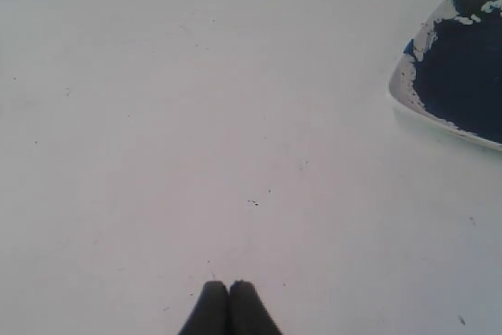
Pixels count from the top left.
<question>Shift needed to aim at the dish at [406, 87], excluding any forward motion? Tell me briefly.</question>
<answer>Approximately 15.3 cm right and 2.3 cm up.</answer>
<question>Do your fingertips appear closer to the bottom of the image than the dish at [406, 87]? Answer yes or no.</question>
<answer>Yes.</answer>
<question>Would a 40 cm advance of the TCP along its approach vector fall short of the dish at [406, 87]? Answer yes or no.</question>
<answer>No.</answer>
